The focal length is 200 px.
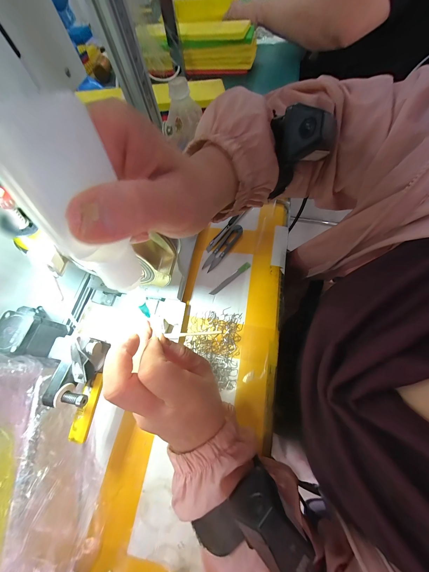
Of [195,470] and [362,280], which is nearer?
[195,470]

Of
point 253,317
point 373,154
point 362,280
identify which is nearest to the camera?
point 373,154

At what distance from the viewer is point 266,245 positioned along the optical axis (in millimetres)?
357

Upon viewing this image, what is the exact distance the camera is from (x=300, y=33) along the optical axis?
506 millimetres

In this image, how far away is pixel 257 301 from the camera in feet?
1.021

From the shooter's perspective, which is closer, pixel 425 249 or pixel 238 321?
pixel 425 249

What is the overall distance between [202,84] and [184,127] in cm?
15.1

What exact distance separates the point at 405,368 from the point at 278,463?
16.5 centimetres

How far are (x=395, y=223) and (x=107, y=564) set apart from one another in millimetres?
458

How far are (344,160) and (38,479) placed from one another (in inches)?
16.74

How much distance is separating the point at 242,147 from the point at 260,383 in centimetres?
26.0

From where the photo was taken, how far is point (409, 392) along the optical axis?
16.7 cm

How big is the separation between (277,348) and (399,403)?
0.440 feet

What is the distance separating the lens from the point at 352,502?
6.08 inches

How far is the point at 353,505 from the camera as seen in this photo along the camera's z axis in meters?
0.153

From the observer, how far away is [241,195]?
0.161 meters

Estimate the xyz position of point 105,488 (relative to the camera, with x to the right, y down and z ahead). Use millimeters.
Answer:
(-128, 237, 239)

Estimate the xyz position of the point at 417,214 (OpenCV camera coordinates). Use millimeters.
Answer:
(179, -63, 180)

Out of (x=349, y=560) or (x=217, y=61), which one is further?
(x=217, y=61)

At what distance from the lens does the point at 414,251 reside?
0.580 ft

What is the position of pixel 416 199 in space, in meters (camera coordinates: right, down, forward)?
(0.175, -0.075, 0.177)

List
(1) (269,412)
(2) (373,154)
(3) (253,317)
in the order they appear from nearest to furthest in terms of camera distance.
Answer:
(2) (373,154), (1) (269,412), (3) (253,317)

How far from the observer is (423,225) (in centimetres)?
17.5
